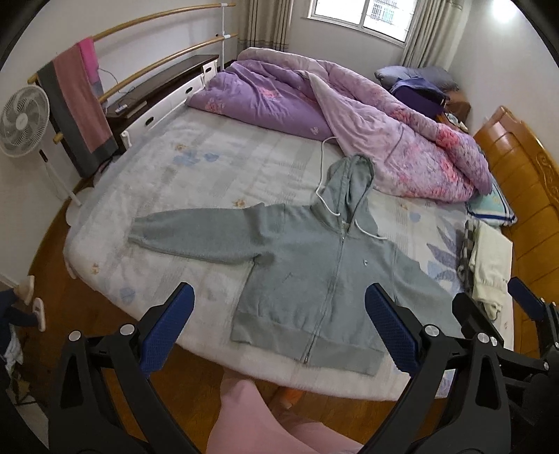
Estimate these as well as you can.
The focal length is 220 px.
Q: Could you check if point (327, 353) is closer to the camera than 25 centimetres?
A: nope
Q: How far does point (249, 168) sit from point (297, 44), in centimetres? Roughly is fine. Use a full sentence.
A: The real-world distance between point (297, 44) and point (249, 168) is approximately 297 centimetres.
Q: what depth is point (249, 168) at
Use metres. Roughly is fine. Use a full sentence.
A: In this image, the depth of point (249, 168) is roughly 0.76 metres.
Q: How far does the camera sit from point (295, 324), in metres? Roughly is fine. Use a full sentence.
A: Seen from the camera, point (295, 324) lies at a depth of 0.49 metres.
